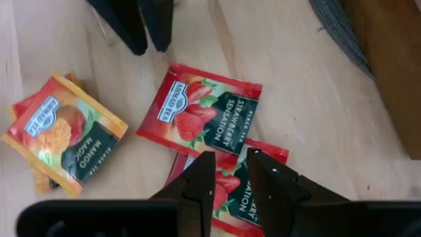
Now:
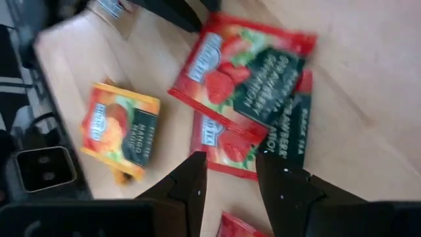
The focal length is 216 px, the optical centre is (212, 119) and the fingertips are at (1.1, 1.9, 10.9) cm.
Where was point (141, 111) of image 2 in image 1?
[103, 128]
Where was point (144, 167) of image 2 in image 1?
[82, 184]
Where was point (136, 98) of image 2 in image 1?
[102, 112]
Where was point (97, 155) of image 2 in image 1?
[22, 151]
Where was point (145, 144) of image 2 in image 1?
[94, 161]
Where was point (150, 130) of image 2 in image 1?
[105, 150]
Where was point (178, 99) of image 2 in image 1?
[147, 139]
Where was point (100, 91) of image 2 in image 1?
[60, 85]
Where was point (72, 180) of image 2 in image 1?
out of view
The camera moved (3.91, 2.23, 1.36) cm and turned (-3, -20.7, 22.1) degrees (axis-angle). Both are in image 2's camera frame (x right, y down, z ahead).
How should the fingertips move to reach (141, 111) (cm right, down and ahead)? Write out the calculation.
In image 1: (103, 128)
Lens distortion: small
Corrected for the turn = (103, 128) rotated by (3, 20.7, -22.1) degrees = (195, 139)
Shift in x = 195 - 141 = 54 px
Pixels from centre = 195 - 212 = -17 px
Depth = (focal length * move right - pixels from centre * move ahead) / shift = (216 * 3.91 - (-17) * 1.36) / 54 = (844.56 - (-23.12)) / 54 = 867.68 / 54 = 16.1 cm
Right of the camera = (x - centre x) * depth / focal length = (141 - 212) * 16.1 / 216 = -5.3 cm
Down from the camera = (y - centre y) * depth / focal length = (111 - 119) * 16.1 / 216 = -0.6 cm
Offset = (right, down, depth) - fingertips = (-5.3, -0.6, 16.1) - (1.1, 1.9, 10.9) = (-6.4, -2.5, 5.2) cm
Between the fingers? no
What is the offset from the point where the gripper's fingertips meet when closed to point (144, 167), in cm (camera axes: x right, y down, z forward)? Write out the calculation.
In image 1: (82, 184)
Lens distortion: small
Corrected for the turn = (82, 184) rotated by (3, 20.7, -22.1) degrees = (198, 190)
Shift in x = 198 - 144 = 54 px
Pixels from centre = 198 - 212 = -14 px
Depth = (focal length * move right - pixels from centre * move ahead) / shift = (216 * 3.91 - (-14) * 1.36) / 54 = (844.56 - (-19.04)) / 54 = 863.6 / 54 = 16.0 cm
Right of the camera = (x - centre x) * depth / focal length = (144 - 212) * 16.0 / 216 = -5.0 cm
Down from the camera = (y - centre y) * depth / focal length = (167 - 119) * 16.0 / 216 = 3.6 cm
Offset = (right, down, depth) - fingertips = (-5.0, 3.6, 16.0) - (1.1, 1.9, 10.9) = (-6.1, 1.7, 5.1) cm
Between the fingers? no
